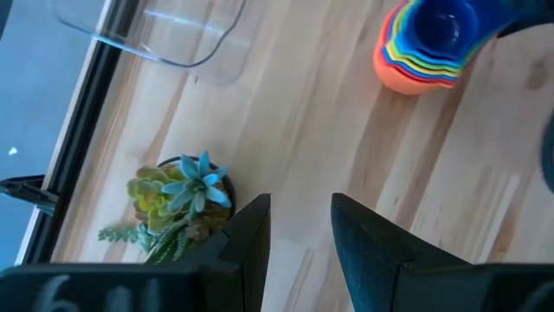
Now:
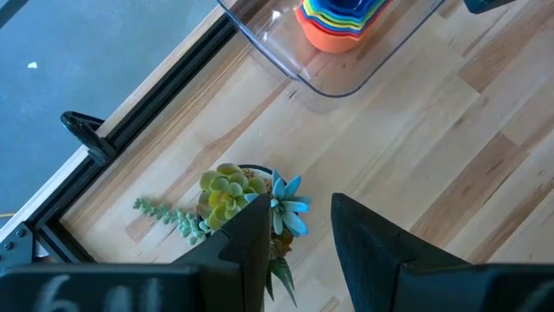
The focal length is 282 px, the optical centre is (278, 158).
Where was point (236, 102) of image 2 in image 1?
[151, 106]
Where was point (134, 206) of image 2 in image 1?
[99, 238]
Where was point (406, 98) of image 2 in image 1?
[304, 32]
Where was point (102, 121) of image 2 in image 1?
[43, 176]
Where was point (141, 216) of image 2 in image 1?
[110, 244]
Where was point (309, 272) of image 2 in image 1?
[278, 234]
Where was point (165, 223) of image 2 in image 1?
[132, 242]
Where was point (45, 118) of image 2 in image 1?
hidden
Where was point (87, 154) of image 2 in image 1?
[39, 210]
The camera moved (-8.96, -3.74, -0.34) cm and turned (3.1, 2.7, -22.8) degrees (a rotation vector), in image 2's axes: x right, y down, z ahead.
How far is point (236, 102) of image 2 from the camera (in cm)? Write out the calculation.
Match in image 1: (151, 106)
Lens distortion: small
With the camera's turn undone = (151, 106) rotated by (-3.1, -2.7, 22.8) degrees = (164, 72)
Shift in x = 164 - 236 = -72 px
Pixels from centre = 164 - 278 = -114 px
Depth = (focal length · move right - pixels from centre · move ahead) / shift = (282 · (-8.96) - (-114) · (-0.34)) / (-72) = (-2526.72 - 38.76) / (-72) = -2565.48 / (-72) = 35.6 cm
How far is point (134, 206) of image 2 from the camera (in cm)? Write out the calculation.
Match in image 1: (99, 238)
Lens distortion: small
With the camera's turn undone = (99, 238) rotated by (-3.1, -2.7, 22.8) degrees = (57, 175)
Shift in x = 57 - 134 = -77 px
Pixels from centre = 57 - 278 = -221 px
Depth = (focal length · move right - pixels from centre · move ahead) / shift = (282 · (-8.96) - (-221) · (-0.34)) / (-77) = (-2526.72 - 75.14) / (-77) = -2601.86 / (-77) = 33.8 cm
